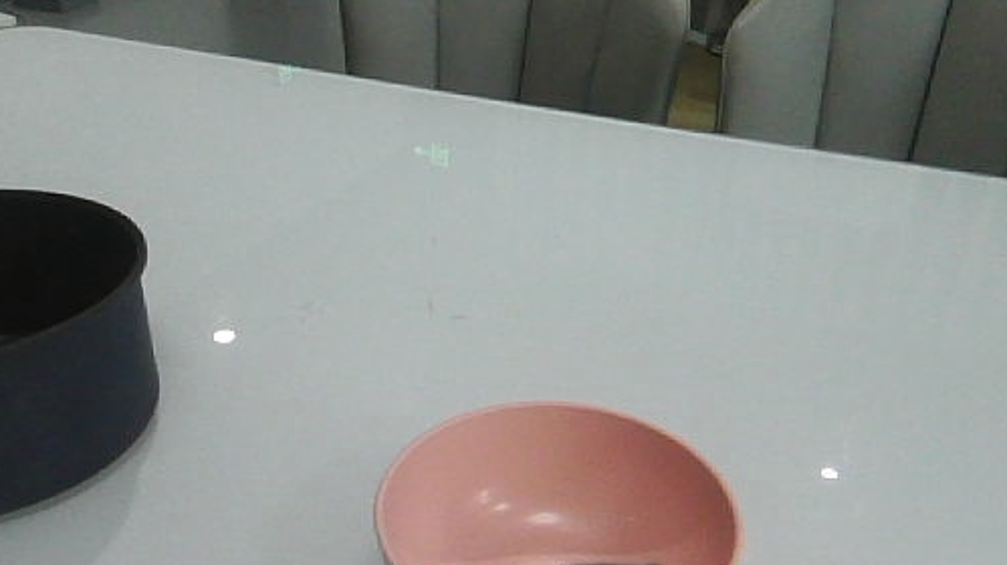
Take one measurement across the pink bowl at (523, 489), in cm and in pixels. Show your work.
Real span ≈ 13.2 cm
Opposite edges: (379, 533), (730, 494)
Span in pixels = √((730 - 379)² + (533 - 494)²) = 353 px
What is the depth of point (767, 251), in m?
0.689
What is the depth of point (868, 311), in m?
0.623
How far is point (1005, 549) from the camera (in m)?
0.445
